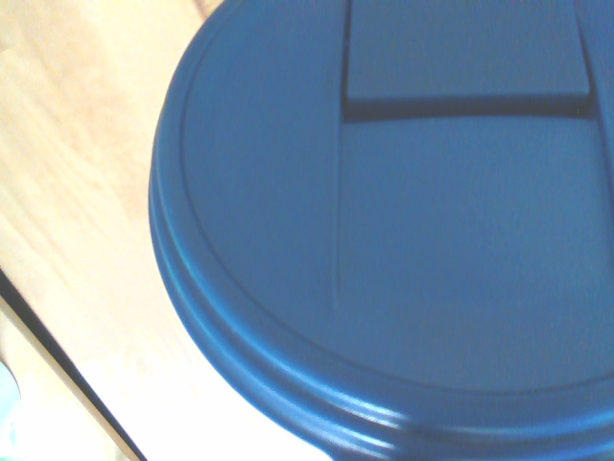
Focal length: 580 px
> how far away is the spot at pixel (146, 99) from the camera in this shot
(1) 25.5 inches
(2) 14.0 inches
(2) 14.0 inches
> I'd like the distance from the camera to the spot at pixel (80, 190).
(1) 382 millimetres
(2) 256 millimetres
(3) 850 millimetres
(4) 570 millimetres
(1) 382 millimetres
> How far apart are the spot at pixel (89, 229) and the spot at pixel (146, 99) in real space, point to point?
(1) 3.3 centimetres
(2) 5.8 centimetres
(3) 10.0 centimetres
(3) 10.0 centimetres
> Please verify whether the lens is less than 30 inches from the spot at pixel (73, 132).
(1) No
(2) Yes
(2) Yes
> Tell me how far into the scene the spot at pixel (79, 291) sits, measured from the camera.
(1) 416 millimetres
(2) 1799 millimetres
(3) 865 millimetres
(1) 416 millimetres
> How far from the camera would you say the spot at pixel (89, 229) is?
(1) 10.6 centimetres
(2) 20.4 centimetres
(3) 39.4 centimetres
(3) 39.4 centimetres
